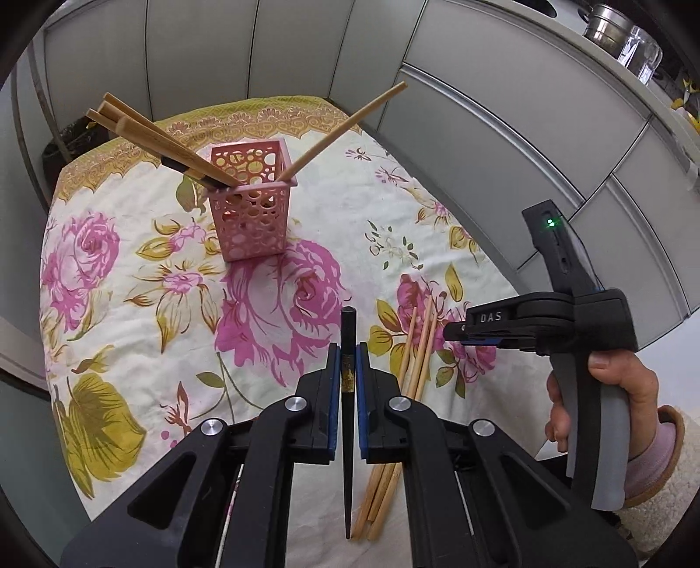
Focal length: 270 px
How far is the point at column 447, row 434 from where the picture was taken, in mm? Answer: 71 mm.
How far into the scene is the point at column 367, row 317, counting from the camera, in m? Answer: 0.268 m.
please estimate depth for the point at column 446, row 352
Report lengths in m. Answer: 0.266 m.
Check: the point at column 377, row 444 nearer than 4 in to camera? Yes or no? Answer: Yes.
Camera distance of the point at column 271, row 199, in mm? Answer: 212 mm.
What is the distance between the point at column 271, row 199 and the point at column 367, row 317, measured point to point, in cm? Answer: 14.5 cm.
